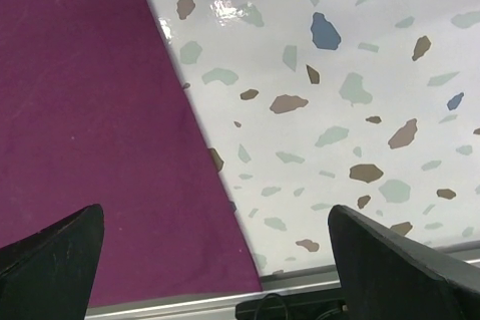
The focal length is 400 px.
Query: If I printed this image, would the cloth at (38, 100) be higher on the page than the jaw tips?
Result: yes
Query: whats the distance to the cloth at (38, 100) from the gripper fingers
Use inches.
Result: 5.8 inches
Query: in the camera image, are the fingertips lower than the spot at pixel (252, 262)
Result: no
